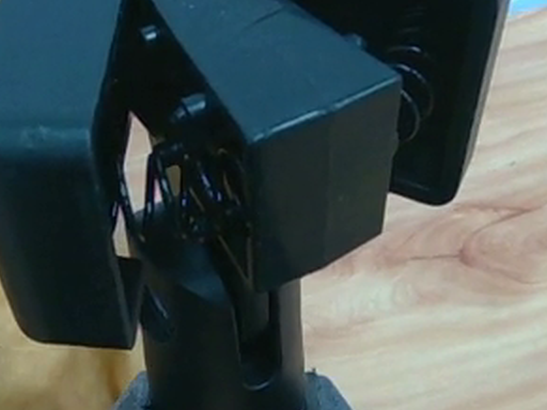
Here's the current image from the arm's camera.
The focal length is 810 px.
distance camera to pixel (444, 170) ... 9.5 cm.
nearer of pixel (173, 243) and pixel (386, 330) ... Pixel (173, 243).
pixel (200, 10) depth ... 8.7 cm.
